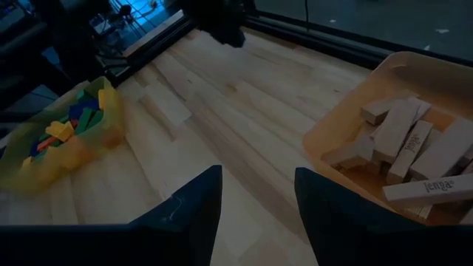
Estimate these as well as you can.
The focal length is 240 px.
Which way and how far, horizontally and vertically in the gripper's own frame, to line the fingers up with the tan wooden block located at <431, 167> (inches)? 6.8 to the right, then 2.1 down
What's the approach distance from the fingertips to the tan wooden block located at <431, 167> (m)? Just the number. 0.108
